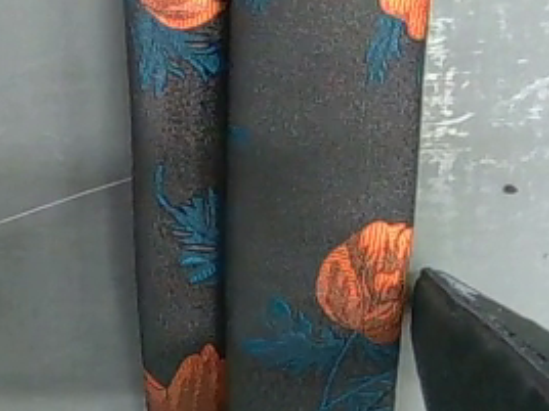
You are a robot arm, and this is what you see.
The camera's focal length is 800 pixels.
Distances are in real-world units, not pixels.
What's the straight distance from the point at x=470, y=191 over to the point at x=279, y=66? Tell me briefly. That's roughly 4.8 cm.
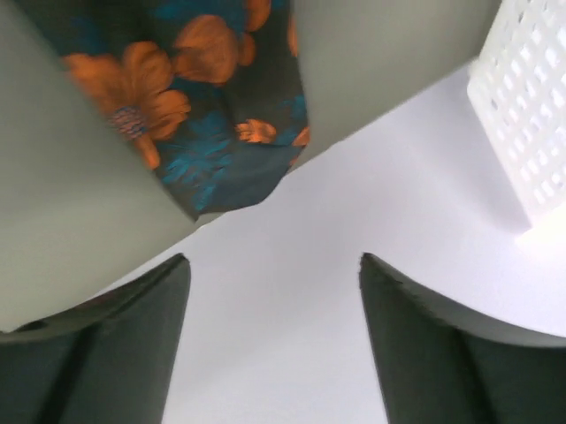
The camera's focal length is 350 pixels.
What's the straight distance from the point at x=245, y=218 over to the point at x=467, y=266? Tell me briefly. That's roughly 15.6 cm.
